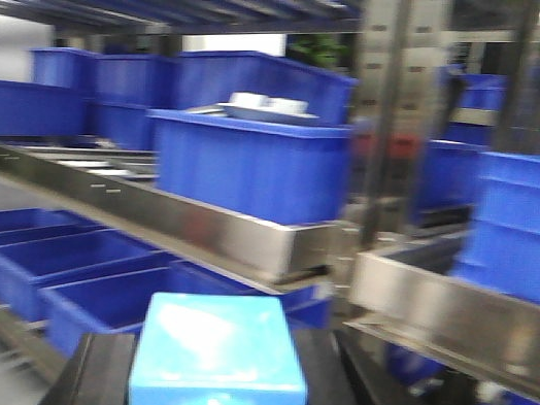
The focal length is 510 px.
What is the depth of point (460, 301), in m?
0.630
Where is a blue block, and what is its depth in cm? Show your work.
Position in the image: (216, 356)
Edge pixels: (128, 393), (307, 393)
Span in pixels = 307 - 128 = 179 px
Physical span ~ 3.2 cm
Depth = focal length * physical span / span in pixels = 510 * 3.2 / 179 = 9.1 cm
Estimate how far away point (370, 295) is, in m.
0.731
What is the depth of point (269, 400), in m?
0.091
